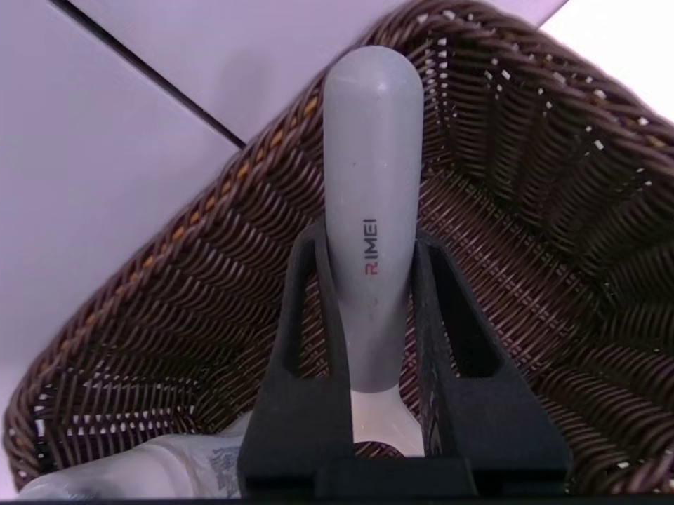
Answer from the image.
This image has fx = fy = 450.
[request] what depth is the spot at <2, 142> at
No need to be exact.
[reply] About 14 centimeters from the camera.
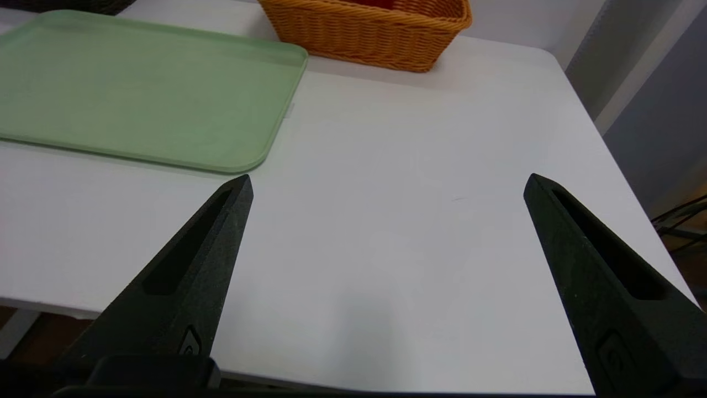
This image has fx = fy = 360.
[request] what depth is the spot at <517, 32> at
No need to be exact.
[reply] About 62 centimeters from the camera.
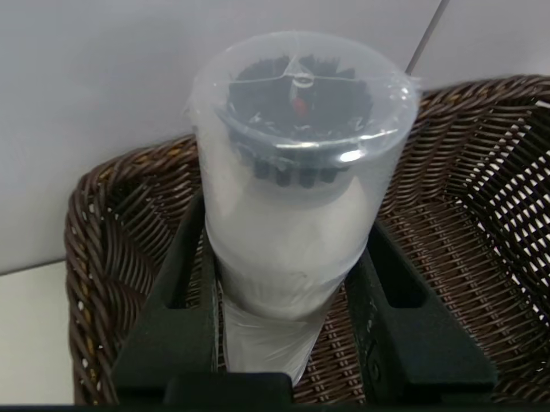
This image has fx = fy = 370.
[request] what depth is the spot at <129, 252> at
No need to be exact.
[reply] About 18 centimeters from the camera.
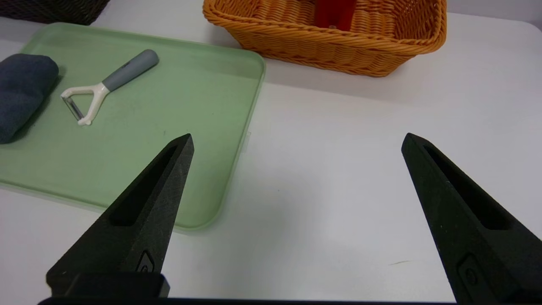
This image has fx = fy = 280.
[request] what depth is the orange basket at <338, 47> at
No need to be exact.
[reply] About 34 centimeters from the camera.
